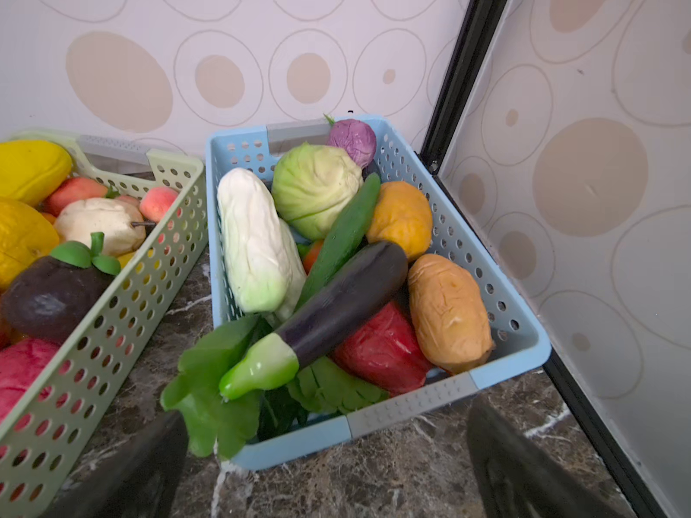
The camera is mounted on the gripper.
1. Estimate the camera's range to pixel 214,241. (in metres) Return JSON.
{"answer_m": 0.219}
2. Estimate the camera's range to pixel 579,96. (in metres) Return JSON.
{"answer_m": 0.288}
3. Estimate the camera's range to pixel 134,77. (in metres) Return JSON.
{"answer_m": 0.322}
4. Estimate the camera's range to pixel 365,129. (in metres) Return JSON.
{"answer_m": 0.310}
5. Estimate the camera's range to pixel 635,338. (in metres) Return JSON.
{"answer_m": 0.276}
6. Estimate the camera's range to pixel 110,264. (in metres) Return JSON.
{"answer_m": 0.201}
